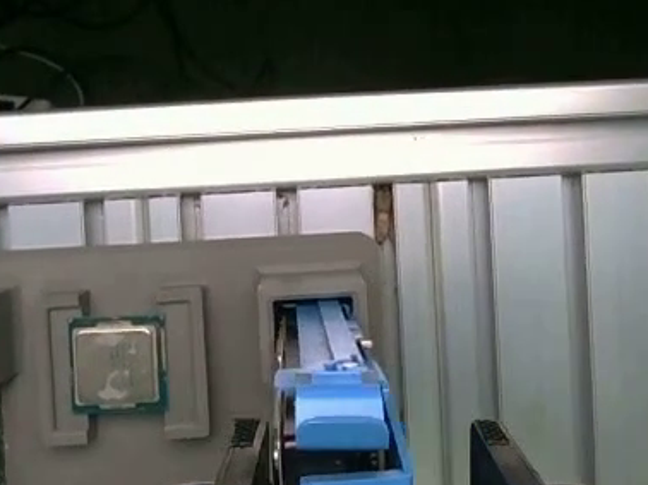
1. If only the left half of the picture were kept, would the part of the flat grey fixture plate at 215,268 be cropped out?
no
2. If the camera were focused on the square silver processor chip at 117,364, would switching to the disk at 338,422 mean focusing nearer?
yes
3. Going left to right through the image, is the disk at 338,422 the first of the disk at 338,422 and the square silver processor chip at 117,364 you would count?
no
